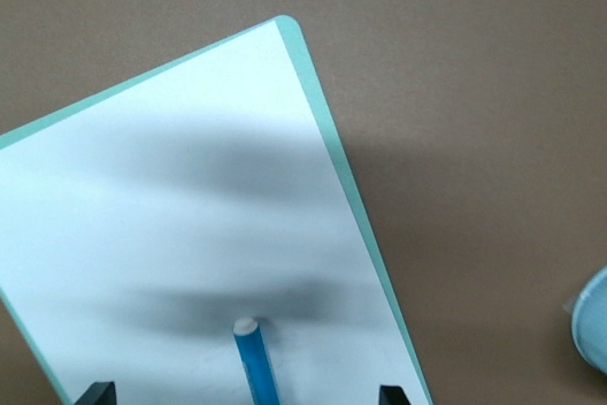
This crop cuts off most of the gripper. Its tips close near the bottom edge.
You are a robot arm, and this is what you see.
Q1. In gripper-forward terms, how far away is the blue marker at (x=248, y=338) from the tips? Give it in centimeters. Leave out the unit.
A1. 9.8

